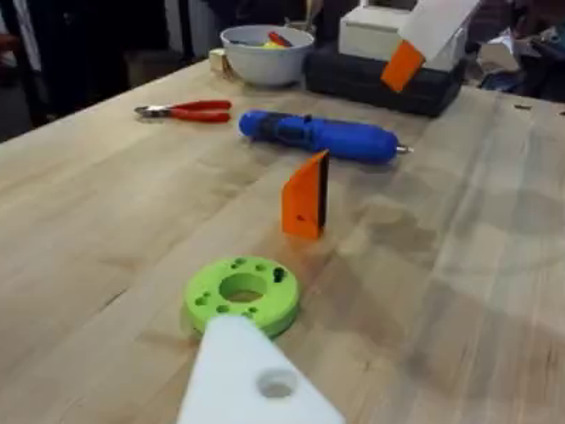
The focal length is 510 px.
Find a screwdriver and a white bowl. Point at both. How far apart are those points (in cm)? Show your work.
Screwdriver: pixel (360, 142), depth ~ 62.0 cm
White bowl: pixel (269, 68), depth ~ 81.6 cm
Gap across the image ~ 21.2 cm
Depth gap = 81.6 - 62.0 = 19.6 cm
Total distance = sqrt(gap across the image**2 + depth gap**2) = sqrt(21.2**2 + 19.6**2) = 28.9 cm
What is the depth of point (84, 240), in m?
0.478
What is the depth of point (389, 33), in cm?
78.4
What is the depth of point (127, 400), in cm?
33.8
